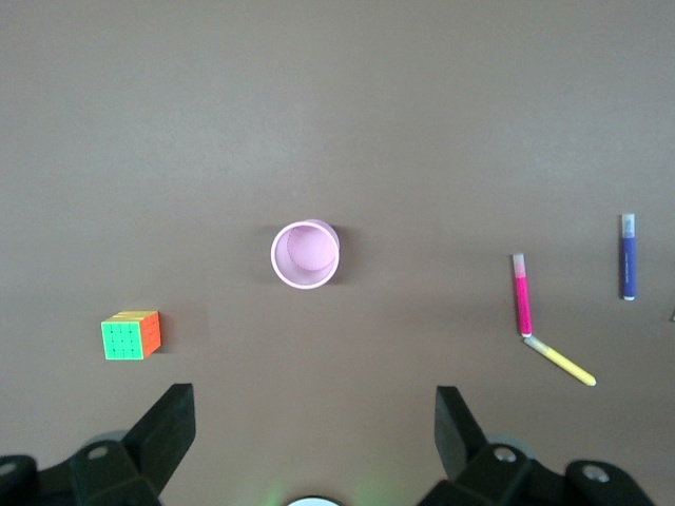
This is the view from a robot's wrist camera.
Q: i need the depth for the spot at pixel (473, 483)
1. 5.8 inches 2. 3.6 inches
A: 2.
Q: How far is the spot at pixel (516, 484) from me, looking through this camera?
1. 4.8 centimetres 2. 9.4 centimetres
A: 2.
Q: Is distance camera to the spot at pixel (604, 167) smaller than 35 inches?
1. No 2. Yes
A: 2.
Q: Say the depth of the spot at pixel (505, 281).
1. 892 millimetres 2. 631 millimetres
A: 2.
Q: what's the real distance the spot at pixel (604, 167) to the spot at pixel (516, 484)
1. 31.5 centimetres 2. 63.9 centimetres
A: 2.
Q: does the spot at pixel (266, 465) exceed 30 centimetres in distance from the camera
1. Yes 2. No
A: 1.
